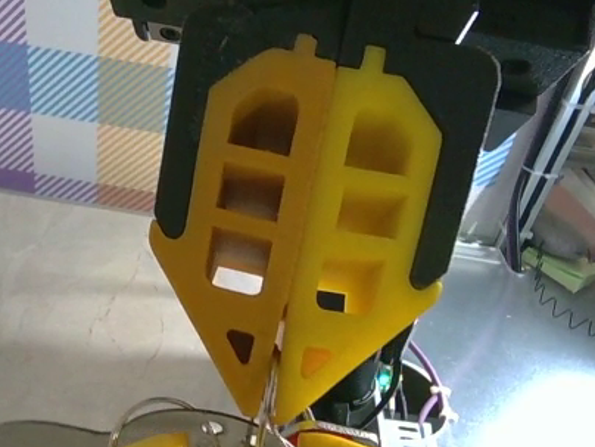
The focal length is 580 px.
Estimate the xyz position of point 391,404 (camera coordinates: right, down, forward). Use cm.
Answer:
(8.7, 16.9, 54.3)

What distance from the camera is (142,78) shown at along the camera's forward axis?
0.71 metres

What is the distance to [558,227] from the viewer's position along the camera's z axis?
2.622 ft

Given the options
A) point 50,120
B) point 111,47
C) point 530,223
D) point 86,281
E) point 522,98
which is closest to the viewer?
point 522,98

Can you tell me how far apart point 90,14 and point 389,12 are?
66.2cm

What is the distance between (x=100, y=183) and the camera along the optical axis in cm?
78.3

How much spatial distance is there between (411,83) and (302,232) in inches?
1.17

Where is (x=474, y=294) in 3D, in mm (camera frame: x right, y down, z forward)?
(211, 85, 714)

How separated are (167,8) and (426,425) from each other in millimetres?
483

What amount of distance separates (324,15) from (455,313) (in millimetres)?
618

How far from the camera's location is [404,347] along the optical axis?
0.57 metres

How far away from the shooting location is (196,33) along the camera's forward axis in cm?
9.4

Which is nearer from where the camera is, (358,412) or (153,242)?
(153,242)

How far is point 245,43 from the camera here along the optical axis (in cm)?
9.5

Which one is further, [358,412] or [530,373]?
[530,373]

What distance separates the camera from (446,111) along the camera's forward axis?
97 mm

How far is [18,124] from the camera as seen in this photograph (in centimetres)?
73.6

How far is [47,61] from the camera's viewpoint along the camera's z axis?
0.69m

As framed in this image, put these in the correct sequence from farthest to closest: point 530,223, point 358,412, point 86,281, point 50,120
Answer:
point 530,223, point 50,120, point 86,281, point 358,412

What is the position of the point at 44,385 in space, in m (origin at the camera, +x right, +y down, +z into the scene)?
(-0.215, 0.138, 0.470)

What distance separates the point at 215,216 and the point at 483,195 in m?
0.74

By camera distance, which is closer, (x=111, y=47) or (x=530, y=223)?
(x=111, y=47)

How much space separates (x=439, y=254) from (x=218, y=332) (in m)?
0.04
